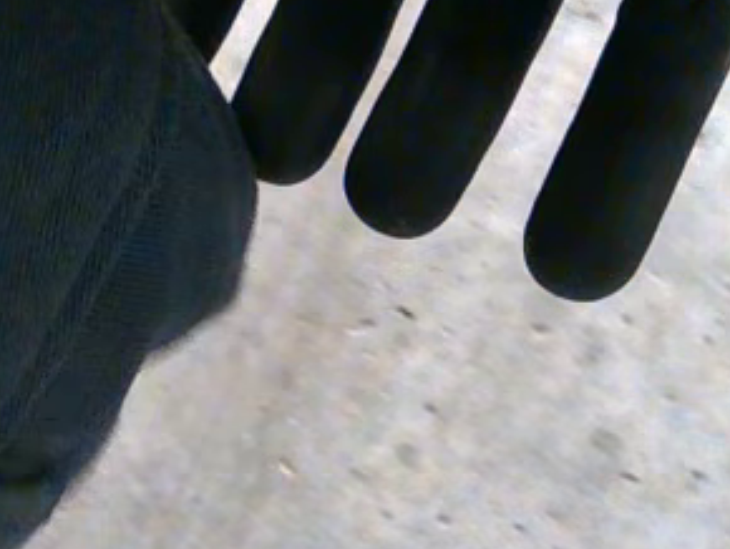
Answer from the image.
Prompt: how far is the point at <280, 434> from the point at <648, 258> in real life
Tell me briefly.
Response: Around 9 inches.

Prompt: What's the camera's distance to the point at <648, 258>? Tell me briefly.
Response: Roughly 21 inches.

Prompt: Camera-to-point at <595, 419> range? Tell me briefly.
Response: Estimated at 21 inches.

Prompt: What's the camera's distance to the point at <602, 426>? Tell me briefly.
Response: 21 inches, roughly.

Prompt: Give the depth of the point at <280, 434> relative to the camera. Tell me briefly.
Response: Close to 23 inches.

